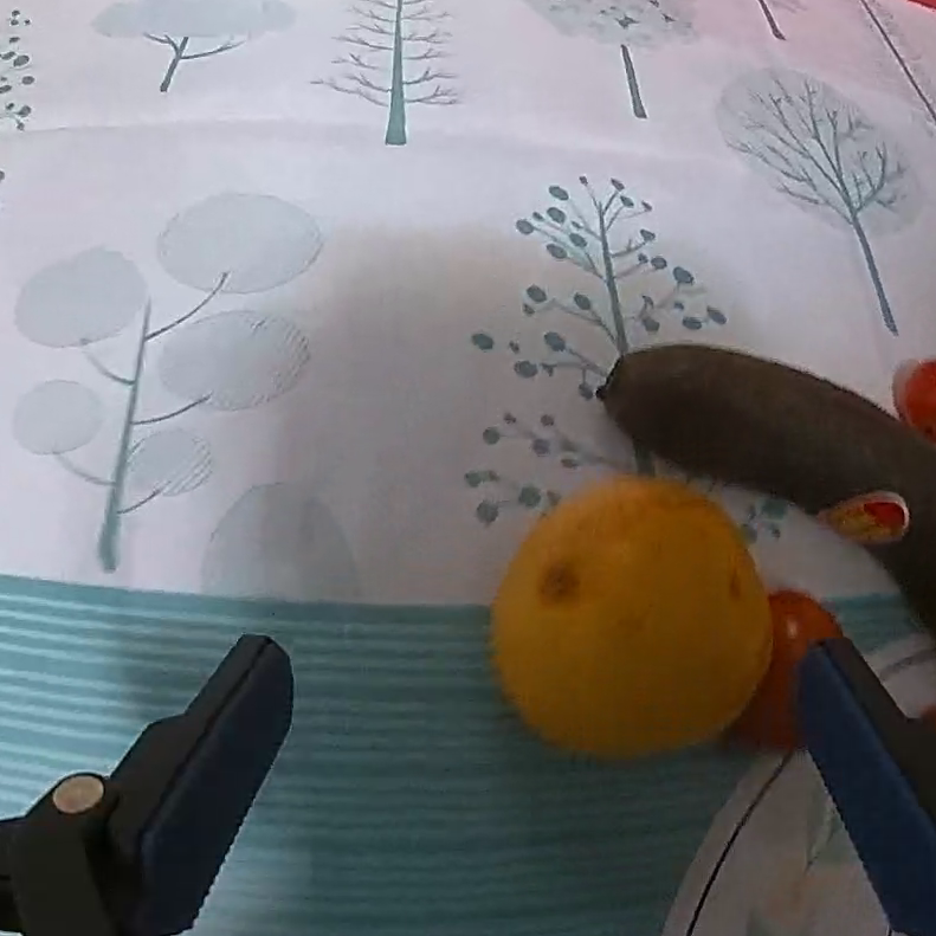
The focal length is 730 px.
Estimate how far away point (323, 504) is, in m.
0.16
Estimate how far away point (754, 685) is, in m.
0.13
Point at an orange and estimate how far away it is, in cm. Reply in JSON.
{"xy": [631, 618], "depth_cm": 11.7}
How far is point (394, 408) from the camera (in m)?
0.17
